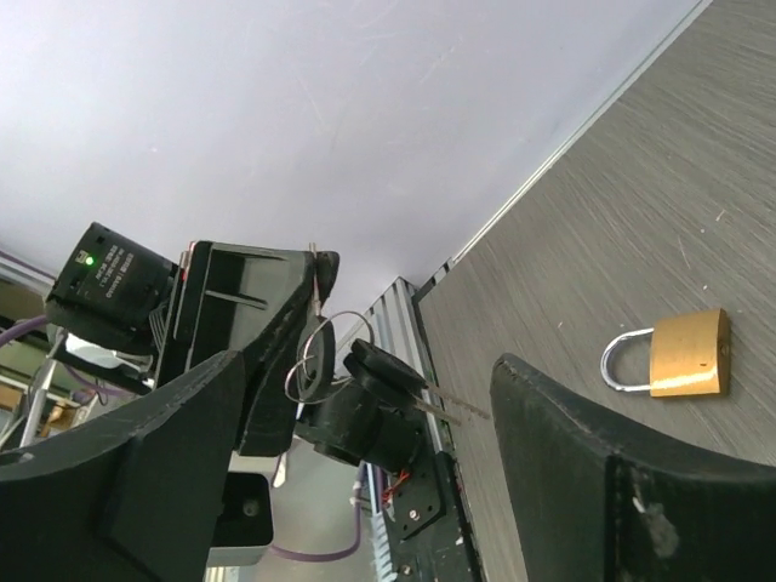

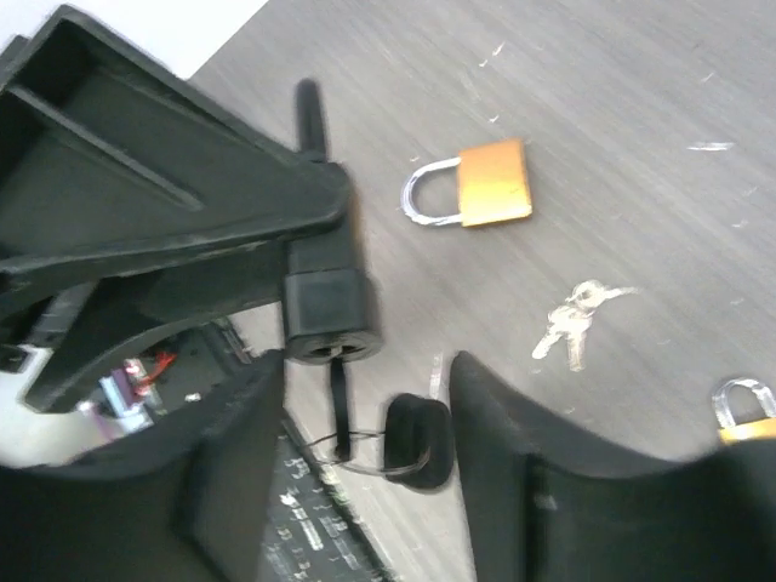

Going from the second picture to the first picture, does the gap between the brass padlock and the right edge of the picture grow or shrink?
shrink
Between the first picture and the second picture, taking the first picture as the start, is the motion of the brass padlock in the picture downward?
no
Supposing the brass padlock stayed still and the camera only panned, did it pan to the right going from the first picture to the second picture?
yes
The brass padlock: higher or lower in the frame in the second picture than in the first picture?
higher
